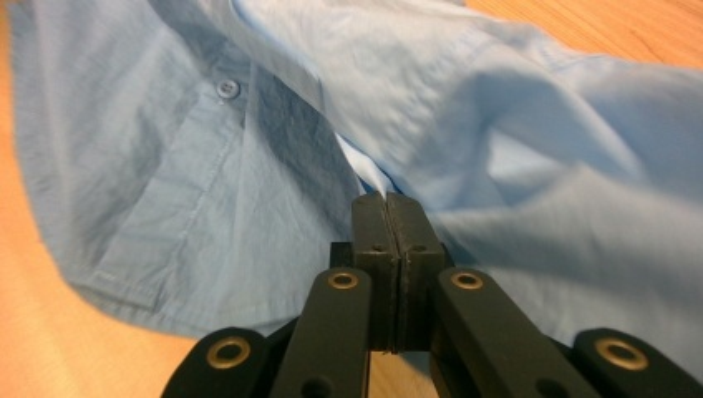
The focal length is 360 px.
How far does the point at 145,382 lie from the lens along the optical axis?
0.14m

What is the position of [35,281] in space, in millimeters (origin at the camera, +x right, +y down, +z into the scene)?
(-137, 36, 155)

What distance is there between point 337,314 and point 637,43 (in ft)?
0.82

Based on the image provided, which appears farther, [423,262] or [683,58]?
[683,58]

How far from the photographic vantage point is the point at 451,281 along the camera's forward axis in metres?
0.07

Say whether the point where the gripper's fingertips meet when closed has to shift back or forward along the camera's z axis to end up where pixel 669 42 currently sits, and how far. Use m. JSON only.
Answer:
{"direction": "forward", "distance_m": 0.095}

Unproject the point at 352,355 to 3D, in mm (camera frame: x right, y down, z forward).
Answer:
(0, 23, 52)

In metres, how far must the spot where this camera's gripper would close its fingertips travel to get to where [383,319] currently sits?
0.04

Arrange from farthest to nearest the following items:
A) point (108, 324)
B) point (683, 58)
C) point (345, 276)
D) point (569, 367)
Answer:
point (683, 58)
point (108, 324)
point (345, 276)
point (569, 367)

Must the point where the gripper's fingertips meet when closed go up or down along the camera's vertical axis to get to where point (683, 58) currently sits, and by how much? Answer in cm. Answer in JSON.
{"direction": "up", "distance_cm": 8.5}

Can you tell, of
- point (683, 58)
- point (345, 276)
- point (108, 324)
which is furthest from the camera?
point (683, 58)

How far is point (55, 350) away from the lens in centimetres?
14.3

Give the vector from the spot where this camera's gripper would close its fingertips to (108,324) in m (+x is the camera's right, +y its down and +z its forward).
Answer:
(-0.108, 0.045, 0.034)

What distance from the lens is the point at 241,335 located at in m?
0.06

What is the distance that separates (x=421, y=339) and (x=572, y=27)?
0.731ft

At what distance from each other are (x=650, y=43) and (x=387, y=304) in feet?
0.78

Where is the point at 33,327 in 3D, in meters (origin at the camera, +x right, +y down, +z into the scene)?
(-0.130, 0.053, 0.147)

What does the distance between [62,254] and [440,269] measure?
16.6 cm

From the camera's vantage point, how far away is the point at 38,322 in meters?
0.15

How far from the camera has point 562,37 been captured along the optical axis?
0.21m

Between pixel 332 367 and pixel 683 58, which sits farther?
pixel 683 58

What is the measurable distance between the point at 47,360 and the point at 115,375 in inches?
1.14

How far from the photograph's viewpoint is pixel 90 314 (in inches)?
5.86

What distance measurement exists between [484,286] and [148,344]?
0.14 meters

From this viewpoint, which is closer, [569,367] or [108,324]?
[569,367]

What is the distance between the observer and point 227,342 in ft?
0.19

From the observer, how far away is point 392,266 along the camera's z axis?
0.08 m
